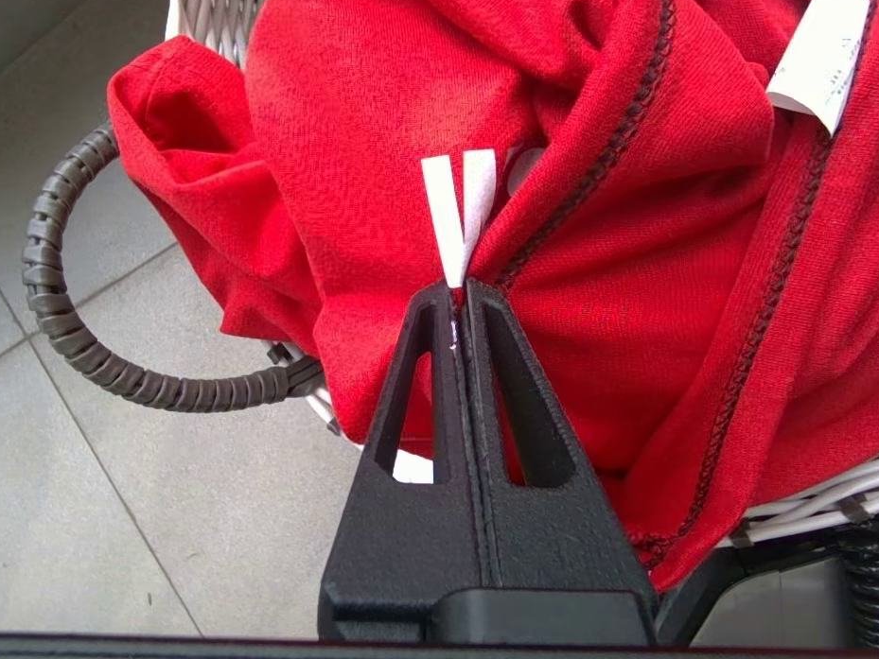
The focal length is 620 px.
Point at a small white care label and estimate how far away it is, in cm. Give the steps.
Position in the image: (814, 74)
Edges: (792, 37), (853, 67)
Size in pixels = √((853 - 792)² + (67 - 37)²) = 68 px
True size ≈ 1.3 cm
Depth = focal length × true size / size in pixels = 620 × 1.3 / 68 = 11.9 cm
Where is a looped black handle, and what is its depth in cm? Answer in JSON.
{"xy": [170, 392], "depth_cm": 21.7}
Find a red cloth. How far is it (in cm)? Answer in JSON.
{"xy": [747, 268], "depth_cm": 12.8}
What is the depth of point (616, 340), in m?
0.130
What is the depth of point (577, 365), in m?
0.133
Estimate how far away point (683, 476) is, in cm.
14.0
